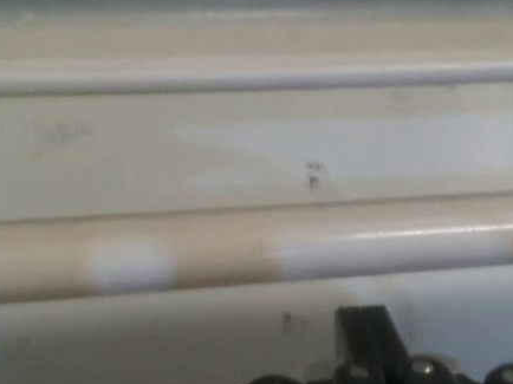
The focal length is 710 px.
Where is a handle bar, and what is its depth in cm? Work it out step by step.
Location: (210, 253)
Edge pixels: (230, 212), (236, 283)
Apparent size = √((236 - 230)² + (283 - 212)²) = 71 px
Real size ≈ 1.8 cm
Depth = focal length × real size / apparent size = 710 × 1.8 / 71 = 18.0 cm
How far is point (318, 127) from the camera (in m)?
0.368
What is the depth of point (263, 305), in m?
0.317
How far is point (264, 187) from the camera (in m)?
0.345
